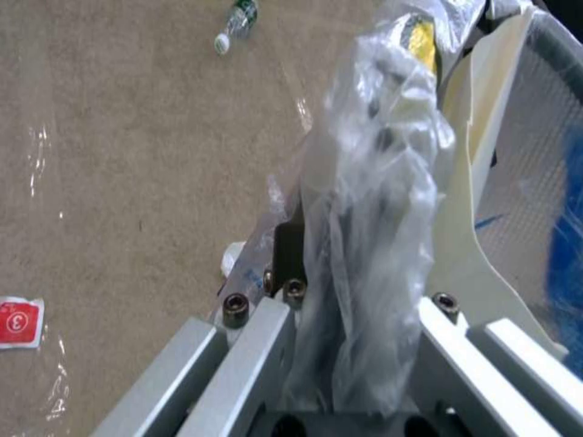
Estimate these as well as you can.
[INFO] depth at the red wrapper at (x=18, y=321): 382 mm
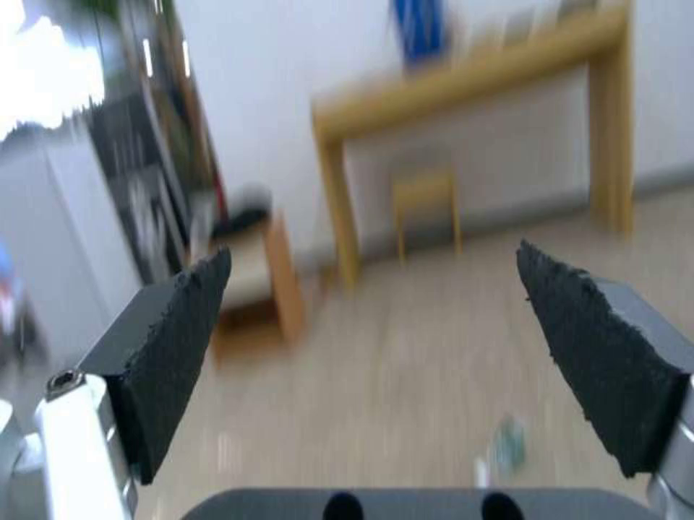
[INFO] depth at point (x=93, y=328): 2000 mm
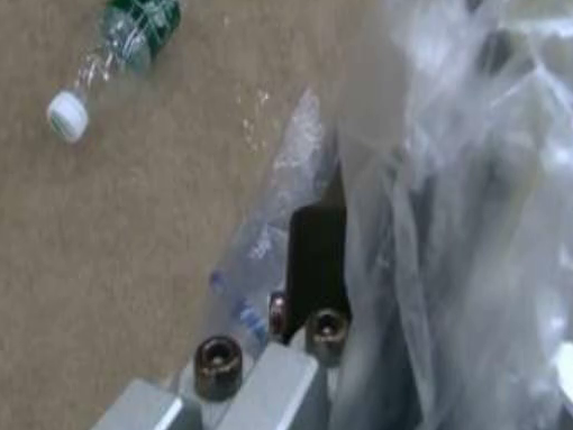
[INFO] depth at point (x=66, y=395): 440 mm
